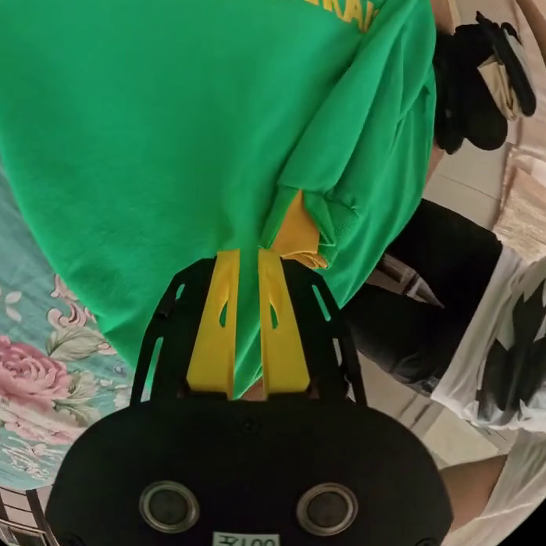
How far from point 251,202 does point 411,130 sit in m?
0.337

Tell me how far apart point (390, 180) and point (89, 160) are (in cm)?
38.6

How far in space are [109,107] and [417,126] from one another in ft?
1.496

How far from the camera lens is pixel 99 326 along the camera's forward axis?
0.144 m

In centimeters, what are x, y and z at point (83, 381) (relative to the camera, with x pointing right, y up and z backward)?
(-20.6, -12.7, -16.9)

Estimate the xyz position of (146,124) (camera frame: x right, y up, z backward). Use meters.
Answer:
(-0.079, 0.093, -0.104)

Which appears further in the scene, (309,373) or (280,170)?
(280,170)

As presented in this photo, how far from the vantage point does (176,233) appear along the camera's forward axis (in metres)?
0.154

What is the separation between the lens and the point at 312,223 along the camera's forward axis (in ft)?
0.621

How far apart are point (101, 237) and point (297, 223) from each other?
0.155 m

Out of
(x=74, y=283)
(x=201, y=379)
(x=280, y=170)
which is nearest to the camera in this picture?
(x=201, y=379)

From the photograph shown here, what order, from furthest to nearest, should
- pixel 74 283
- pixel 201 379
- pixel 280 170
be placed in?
pixel 280 170
pixel 74 283
pixel 201 379

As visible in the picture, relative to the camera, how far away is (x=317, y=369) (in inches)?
2.75

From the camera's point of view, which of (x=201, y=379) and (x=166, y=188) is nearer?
(x=201, y=379)

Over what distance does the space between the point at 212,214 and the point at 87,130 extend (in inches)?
4.31

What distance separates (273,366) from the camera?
0.070 meters

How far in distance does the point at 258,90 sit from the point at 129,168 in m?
0.113

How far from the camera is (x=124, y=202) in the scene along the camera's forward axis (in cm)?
12.1

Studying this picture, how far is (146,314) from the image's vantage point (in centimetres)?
17.0

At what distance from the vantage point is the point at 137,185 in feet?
0.396

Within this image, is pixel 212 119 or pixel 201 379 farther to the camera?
pixel 212 119

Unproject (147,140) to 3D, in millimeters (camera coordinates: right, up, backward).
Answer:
(-80, 84, -109)

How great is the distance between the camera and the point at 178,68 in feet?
0.308
